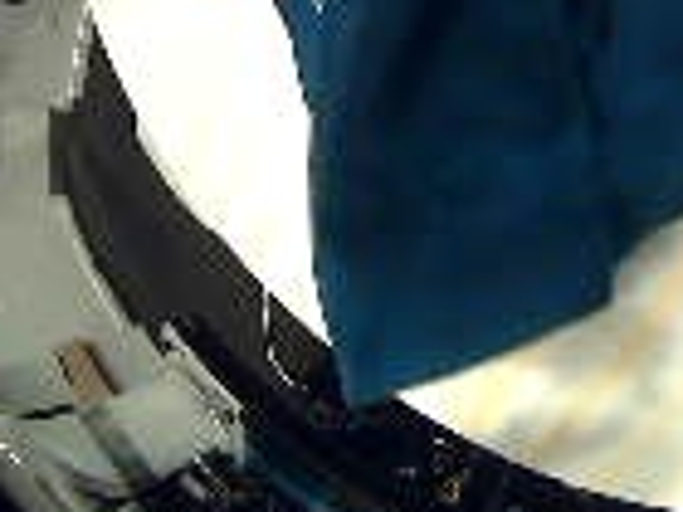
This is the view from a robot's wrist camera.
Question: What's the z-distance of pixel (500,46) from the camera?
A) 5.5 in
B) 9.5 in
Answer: A

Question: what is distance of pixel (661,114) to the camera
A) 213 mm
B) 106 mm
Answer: B

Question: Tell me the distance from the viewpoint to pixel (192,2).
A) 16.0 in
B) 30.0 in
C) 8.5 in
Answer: A

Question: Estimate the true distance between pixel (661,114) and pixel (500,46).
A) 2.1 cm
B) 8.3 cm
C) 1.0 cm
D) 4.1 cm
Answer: B

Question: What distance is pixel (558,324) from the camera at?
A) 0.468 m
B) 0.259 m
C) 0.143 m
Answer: C

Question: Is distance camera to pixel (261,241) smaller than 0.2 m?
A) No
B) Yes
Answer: A

